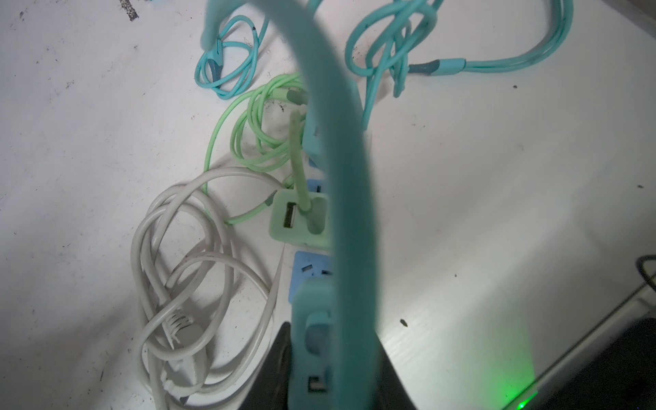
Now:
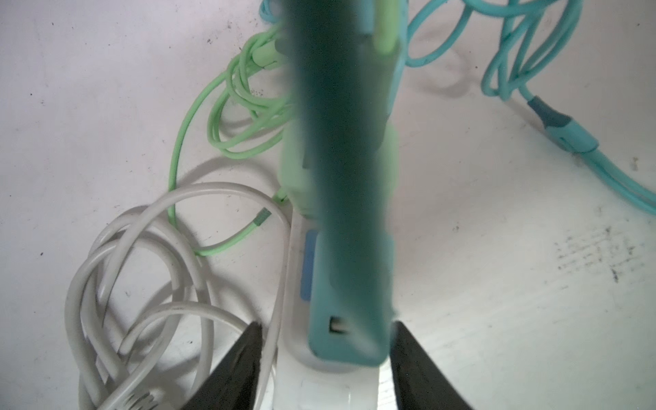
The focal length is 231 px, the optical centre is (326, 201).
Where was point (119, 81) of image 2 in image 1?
out of view
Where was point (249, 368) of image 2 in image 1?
on the gripper
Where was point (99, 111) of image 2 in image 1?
out of view
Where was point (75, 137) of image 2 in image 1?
out of view
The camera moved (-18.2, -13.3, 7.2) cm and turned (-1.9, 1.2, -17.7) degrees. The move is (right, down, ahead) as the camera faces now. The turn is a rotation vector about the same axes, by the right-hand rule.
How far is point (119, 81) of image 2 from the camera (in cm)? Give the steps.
Match in image 1: out of view, so can't triangulate
Depth ≈ 17.8 cm
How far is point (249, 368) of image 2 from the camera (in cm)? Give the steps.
Match in image 1: it moves with the camera, so can't triangulate
Depth ≈ 7.8 cm
